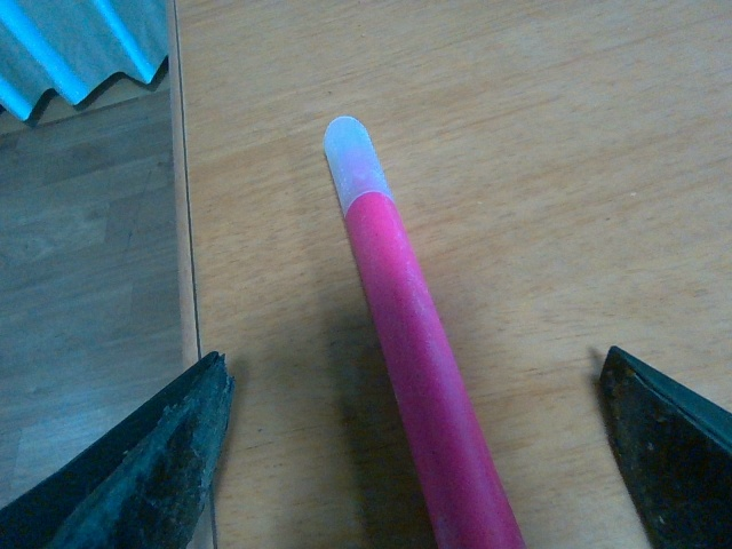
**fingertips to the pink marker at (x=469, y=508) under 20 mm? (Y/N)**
N

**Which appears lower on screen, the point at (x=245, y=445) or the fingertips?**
the point at (x=245, y=445)

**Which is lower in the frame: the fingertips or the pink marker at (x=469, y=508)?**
the pink marker at (x=469, y=508)

